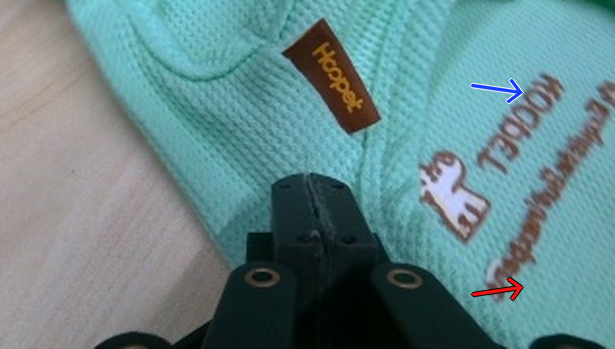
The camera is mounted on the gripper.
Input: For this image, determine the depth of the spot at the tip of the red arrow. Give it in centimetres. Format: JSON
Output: {"result_cm": 9.9}
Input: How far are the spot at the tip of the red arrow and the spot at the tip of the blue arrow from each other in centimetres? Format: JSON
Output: {"result_cm": 5.7}
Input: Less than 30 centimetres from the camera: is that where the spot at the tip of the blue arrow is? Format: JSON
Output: {"result": true}
